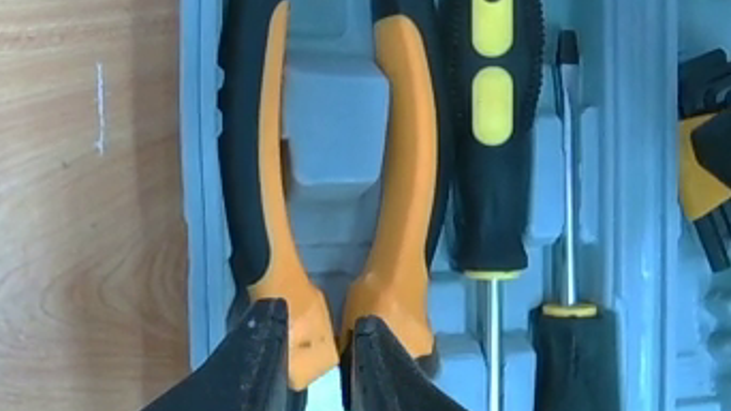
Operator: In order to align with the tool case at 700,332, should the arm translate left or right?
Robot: right
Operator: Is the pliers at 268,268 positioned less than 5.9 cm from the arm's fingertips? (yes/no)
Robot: yes
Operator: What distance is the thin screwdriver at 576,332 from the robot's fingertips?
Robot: about 4 in
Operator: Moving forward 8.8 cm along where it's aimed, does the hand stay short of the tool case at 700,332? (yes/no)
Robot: no
